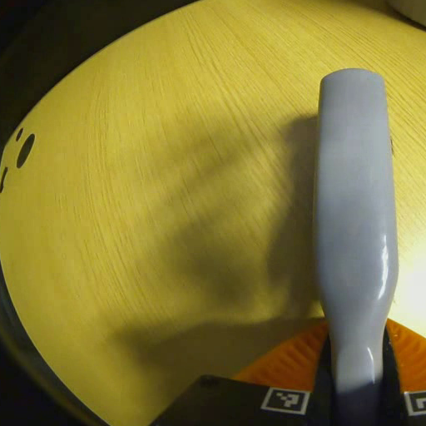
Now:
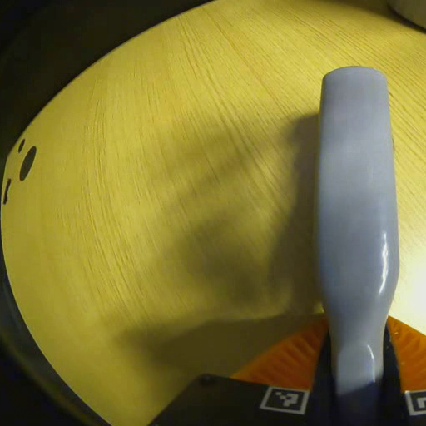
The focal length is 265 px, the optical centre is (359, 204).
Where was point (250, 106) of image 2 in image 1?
[254, 92]
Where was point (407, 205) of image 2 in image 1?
[406, 187]
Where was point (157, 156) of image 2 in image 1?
[160, 139]
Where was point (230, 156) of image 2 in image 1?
[234, 138]
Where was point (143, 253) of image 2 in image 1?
[142, 234]
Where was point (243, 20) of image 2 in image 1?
[246, 13]
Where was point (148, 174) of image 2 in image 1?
[150, 156]
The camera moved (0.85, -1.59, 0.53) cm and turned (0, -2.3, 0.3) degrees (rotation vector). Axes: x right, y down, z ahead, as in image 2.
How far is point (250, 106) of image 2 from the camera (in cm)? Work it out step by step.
Match in image 1: (254, 92)
Lens distortion: too large to triangulate
Depth ≈ 19.7 cm
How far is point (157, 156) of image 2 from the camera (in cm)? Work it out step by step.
Match in image 1: (160, 139)
Lens distortion: too large to triangulate
Depth ≈ 17.4 cm
